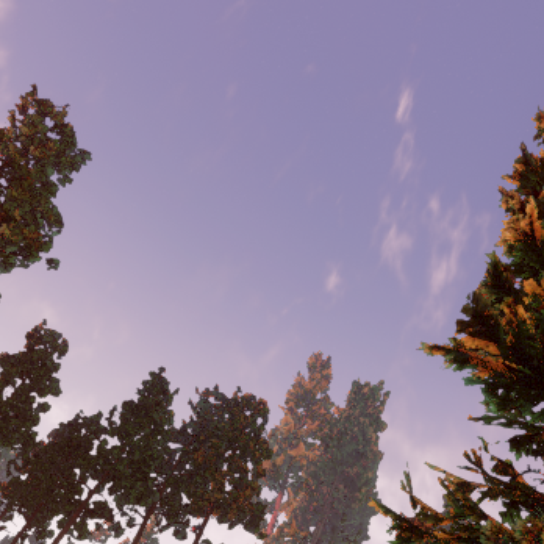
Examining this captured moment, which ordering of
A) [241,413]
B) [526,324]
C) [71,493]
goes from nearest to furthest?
[526,324] < [71,493] < [241,413]

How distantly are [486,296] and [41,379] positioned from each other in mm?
46014

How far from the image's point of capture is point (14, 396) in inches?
2080

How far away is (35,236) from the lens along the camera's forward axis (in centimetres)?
4724

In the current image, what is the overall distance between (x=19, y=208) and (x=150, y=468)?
3044 centimetres

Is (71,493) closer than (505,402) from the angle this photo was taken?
No

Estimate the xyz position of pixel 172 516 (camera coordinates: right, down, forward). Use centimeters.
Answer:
(-1133, 2797, 5283)

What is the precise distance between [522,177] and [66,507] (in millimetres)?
56034

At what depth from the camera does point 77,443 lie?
5402cm

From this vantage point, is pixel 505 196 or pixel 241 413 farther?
pixel 241 413

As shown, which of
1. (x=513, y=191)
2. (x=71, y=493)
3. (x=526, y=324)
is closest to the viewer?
(x=526, y=324)

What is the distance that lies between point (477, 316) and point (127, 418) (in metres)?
37.8

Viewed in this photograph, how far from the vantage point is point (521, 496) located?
100 ft

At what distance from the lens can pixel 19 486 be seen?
5018cm

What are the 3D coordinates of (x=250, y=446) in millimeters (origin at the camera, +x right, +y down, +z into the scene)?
(-2661, 21836, 58999)

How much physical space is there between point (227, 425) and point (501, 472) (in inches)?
1490

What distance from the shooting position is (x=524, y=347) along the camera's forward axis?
31396mm

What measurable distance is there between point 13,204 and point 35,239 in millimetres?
5499

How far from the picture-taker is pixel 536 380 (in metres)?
31.4

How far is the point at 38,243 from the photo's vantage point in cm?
4705

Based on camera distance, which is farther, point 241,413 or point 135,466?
point 241,413

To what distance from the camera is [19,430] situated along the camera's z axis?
4979cm

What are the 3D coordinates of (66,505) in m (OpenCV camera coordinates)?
(-22.01, 25.12, 49.68)
